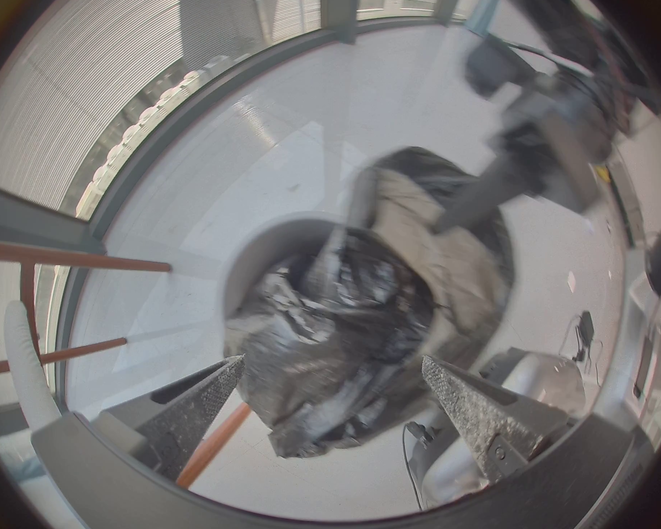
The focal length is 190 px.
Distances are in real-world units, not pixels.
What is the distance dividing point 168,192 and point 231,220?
280 mm

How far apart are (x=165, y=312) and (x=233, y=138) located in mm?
554

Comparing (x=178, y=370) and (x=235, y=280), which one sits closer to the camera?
(x=235, y=280)

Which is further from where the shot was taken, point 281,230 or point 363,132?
point 363,132

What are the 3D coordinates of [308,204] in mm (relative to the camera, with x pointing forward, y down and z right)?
(454, -150, -53)

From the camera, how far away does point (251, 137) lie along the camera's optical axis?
0.47 meters

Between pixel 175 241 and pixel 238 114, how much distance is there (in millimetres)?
459

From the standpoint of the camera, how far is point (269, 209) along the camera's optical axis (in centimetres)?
45.1

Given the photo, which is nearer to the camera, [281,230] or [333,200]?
[281,230]

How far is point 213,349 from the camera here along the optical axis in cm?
40.6

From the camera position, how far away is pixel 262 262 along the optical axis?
0.839 feet

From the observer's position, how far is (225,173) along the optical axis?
0.46 metres

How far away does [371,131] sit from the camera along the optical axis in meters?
0.48

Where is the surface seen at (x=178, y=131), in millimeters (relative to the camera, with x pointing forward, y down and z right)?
(452, -469, -527)

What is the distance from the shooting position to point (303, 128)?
481 millimetres

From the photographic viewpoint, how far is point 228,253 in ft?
1.43

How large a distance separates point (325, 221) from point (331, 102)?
0.54 meters

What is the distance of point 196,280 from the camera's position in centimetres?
42.6

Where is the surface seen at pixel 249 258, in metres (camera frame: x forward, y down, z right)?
(0.238, -0.008, -0.108)

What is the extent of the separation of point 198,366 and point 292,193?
1.729ft

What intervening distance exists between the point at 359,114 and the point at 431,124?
0.25 meters
